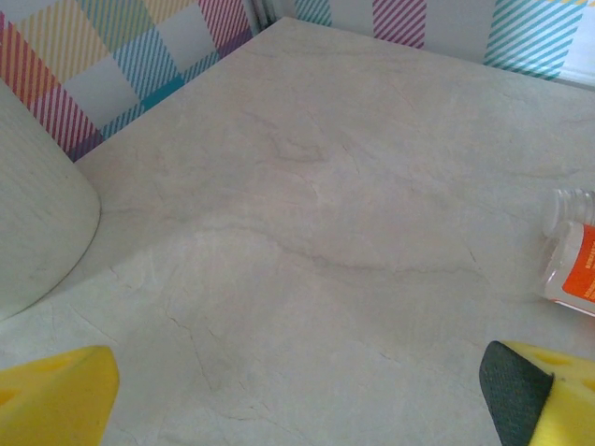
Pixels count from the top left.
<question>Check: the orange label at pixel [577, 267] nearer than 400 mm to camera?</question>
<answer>Yes</answer>
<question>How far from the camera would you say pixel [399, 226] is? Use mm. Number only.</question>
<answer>349</answer>
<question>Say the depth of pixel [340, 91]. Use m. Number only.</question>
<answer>0.497</answer>
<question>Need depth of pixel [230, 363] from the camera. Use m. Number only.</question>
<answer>0.305</answer>
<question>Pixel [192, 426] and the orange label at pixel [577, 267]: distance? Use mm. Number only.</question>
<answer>294</answer>
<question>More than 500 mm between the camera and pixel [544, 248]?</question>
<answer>No</answer>
